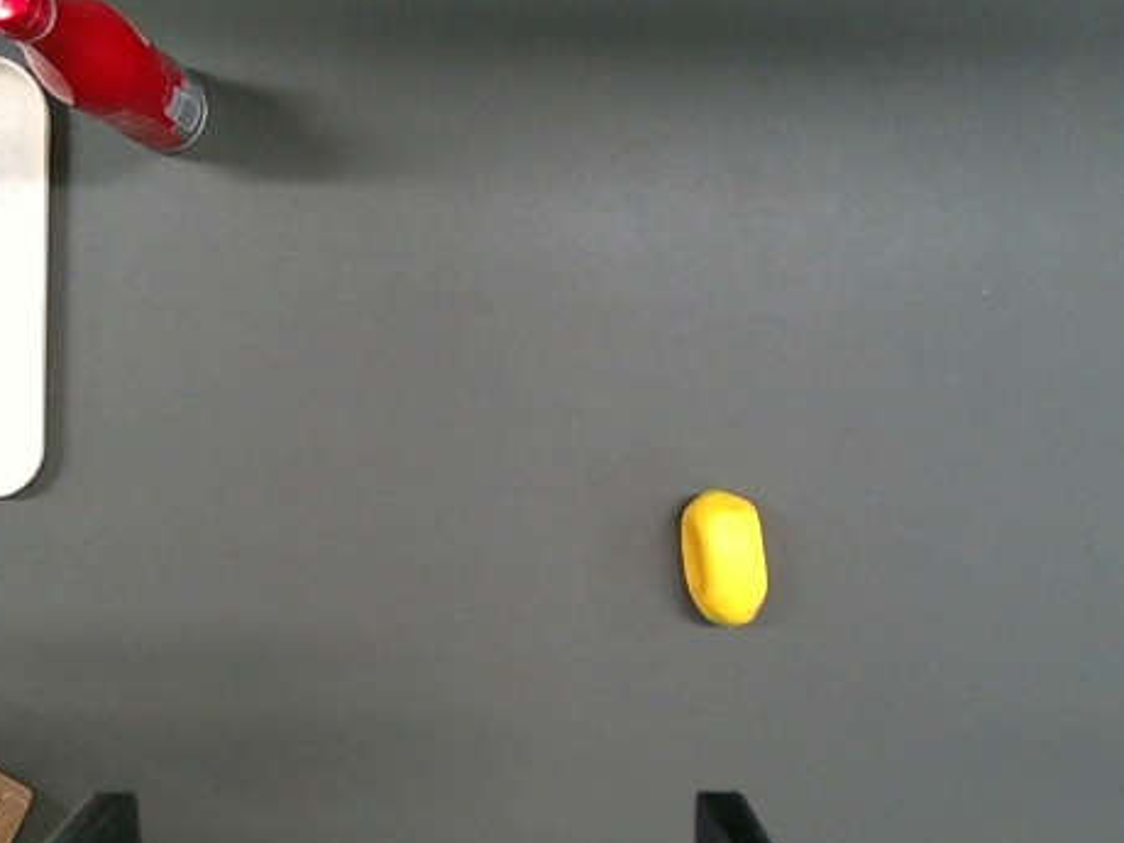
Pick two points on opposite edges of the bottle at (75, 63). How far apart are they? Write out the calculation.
Real size ≈ 4.8 cm
Edges: (52, 91), (118, 15)
Size in pixels = √((118 − 52)² + (91 − 15)²) = 101 px
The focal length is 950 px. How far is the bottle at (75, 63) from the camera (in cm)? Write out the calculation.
Distance from the camera = focal length × real size / size in pixels = 950 × 4.8 / 101 = 45.1 cm
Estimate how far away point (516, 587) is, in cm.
59.8
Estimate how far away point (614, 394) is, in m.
0.582
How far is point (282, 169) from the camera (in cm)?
56.9
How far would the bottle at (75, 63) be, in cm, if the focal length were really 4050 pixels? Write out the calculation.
Distance from the camera = focal length × real size / size in pixels = 4050 × 4.8 / 101 = 192.5 cm
